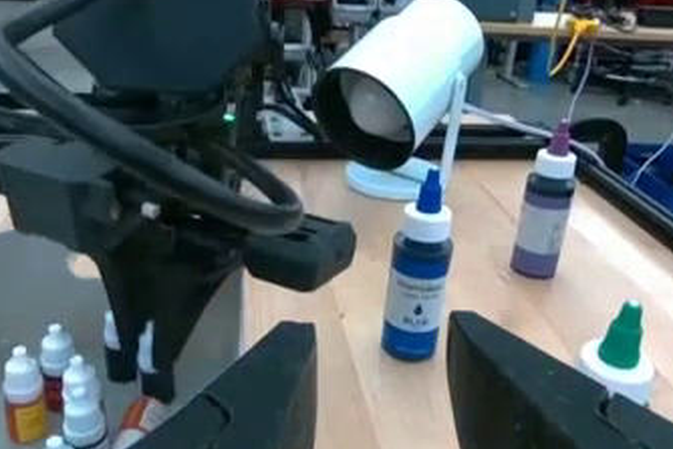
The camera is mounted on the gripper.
Is the bottle at pixel column 422, row 242 less broad than 2 in? Answer yes or no. yes
Toward the white lamp at pixel column 393, row 83, does the bottle at pixel column 422, row 242 need to move up or down in the image? up
